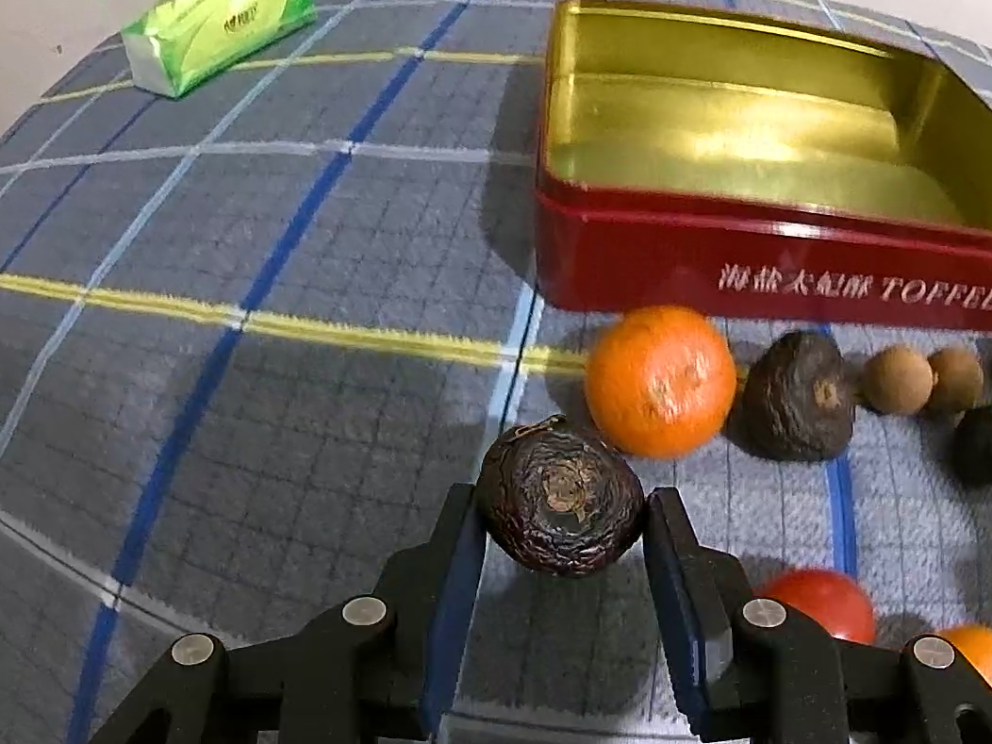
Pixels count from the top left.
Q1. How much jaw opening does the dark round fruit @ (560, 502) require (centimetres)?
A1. 3

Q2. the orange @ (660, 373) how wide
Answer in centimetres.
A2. 4

